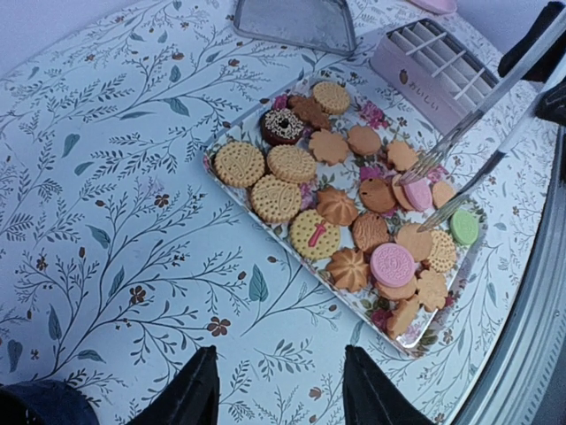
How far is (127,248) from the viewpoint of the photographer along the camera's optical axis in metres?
0.25

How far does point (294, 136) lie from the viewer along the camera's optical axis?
0.986 feet

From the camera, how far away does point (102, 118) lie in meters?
0.29

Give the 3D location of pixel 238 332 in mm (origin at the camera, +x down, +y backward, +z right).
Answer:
(105, -241, -36)

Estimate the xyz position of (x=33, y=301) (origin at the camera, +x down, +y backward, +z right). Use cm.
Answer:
(8.7, -20.8, -23.2)

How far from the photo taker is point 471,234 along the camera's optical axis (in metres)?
0.31

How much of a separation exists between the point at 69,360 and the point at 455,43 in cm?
67.6

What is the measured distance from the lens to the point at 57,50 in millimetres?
313

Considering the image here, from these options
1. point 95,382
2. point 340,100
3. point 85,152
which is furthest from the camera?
point 340,100

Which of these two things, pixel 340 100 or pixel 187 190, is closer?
pixel 187 190

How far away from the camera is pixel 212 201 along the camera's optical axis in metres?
0.28

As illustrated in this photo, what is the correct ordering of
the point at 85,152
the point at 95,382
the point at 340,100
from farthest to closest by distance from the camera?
the point at 340,100 > the point at 85,152 > the point at 95,382

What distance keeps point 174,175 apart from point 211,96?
4.30 inches

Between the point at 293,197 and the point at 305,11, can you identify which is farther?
the point at 305,11

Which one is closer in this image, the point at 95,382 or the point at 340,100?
the point at 95,382

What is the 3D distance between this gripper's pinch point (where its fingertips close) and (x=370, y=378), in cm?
3.4

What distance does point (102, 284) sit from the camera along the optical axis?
0.756ft

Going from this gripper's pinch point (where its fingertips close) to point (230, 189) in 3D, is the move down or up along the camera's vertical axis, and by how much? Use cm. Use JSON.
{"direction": "up", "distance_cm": 7.0}

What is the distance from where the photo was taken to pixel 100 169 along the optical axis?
26.8cm

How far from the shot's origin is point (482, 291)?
0.983 feet

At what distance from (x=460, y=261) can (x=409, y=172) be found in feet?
0.40

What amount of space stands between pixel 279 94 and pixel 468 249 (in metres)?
0.29

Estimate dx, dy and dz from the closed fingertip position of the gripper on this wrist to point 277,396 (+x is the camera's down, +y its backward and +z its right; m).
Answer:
(0.109, -0.131, -0.003)

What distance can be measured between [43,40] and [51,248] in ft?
1.06

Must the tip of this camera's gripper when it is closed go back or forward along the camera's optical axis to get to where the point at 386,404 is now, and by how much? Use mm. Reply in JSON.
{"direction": "back", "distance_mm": 35}

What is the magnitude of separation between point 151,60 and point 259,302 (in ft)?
1.04

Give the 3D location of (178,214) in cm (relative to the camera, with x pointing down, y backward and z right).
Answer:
(0.6, -26.8, -9.4)
